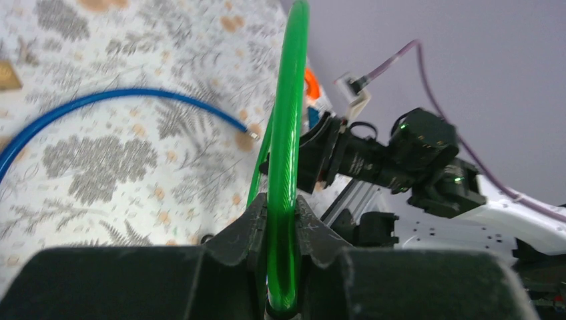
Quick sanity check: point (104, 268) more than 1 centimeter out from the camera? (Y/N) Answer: Y.
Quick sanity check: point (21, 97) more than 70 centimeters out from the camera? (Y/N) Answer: N.
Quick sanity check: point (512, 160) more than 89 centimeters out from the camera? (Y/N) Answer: N.
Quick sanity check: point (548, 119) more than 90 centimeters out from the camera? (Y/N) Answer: N.
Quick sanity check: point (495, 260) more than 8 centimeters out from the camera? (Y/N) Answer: N.
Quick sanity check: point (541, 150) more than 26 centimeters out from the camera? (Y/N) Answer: Y.
